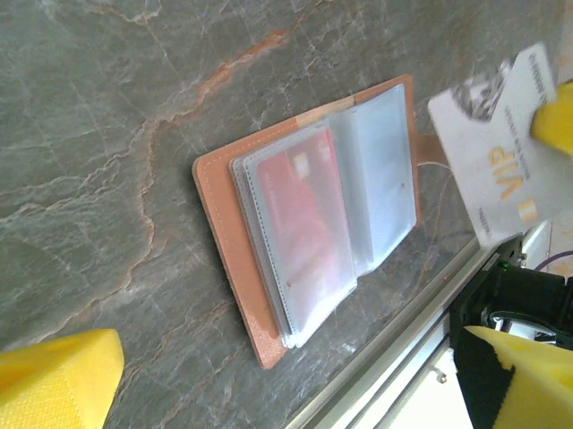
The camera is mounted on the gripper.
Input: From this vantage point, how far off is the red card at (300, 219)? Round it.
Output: About 16 cm.
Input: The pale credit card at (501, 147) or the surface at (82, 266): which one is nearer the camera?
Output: The surface at (82, 266) is nearer the lens.
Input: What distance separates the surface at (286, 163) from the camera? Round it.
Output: Approximately 15 cm.
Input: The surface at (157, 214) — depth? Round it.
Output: Maybe 13 cm.
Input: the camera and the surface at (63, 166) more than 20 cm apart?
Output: No
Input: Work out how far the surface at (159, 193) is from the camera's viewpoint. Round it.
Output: Depth: 13 cm.
